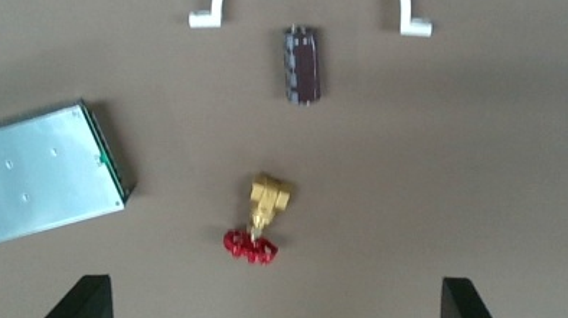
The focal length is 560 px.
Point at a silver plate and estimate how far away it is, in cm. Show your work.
Location: (35, 169)
Endpoints: (21, 116), (52, 227)
Size in pixels = √((52 - 21)² + (227 - 116)²) = 115 px
True size ≈ 10.3 cm
Depth = focal length · true size / size in pixels = 560 · 10.3 / 115 = 50.2 cm
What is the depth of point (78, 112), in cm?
46.0
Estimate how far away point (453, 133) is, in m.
0.513
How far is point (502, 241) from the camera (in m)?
0.551
